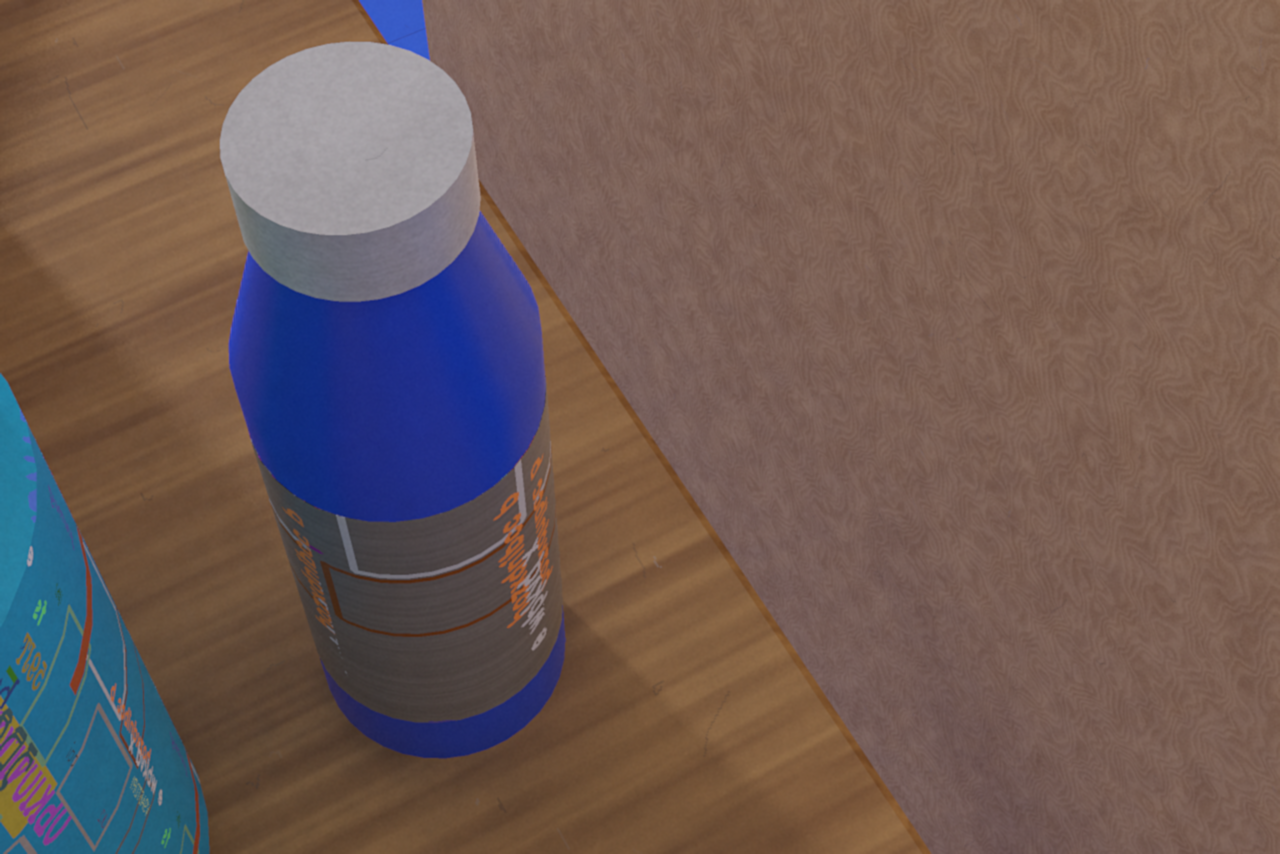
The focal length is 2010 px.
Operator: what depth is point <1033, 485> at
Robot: Looks like 31.5 in.
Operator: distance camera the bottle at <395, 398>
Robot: It's roughly 10.0 in from the lens.
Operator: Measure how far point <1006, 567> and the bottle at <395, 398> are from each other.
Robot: That's roughly 25.0 in.
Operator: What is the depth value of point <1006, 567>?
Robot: Approximately 33.8 in.
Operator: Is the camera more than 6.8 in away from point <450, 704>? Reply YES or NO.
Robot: YES
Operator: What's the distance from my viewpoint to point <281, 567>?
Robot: About 14.3 in from the camera.
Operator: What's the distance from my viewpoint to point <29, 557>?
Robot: About 9.2 in.
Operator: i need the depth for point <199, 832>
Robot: Roughly 12.6 in.
